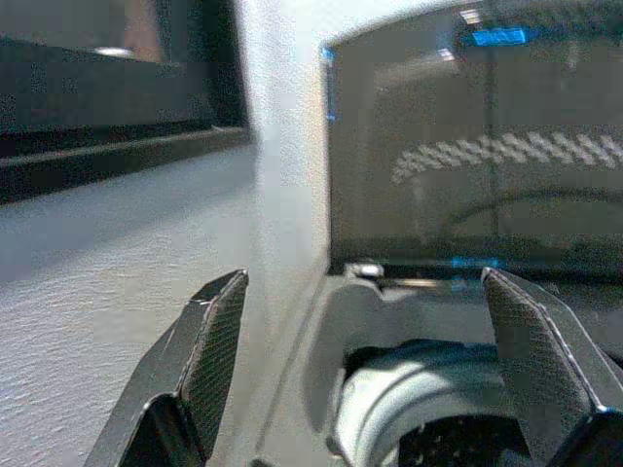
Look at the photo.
is the pale wall near 108,253 further away than 10 inches from cam
Return a boolean.
=> True
What's the camera depth reading for the point at 325,244?
=> 20.4 inches.
Work out whether the point at 581,383 or the point at 477,186 is the more distant one.
=> The point at 477,186.
How much distance lies between the point at 477,186 and the pale wall near 108,253, point to point?
=> 15.3 inches.
I want to know how far the point at 370,156 is from the camera.
=> 18.3 inches.
what is distance of the point at 339,186 to the camera
=> 19.1 inches.
Which is at a greater distance from the camera, the point at 590,164 or the point at 463,384?
=> The point at 463,384.
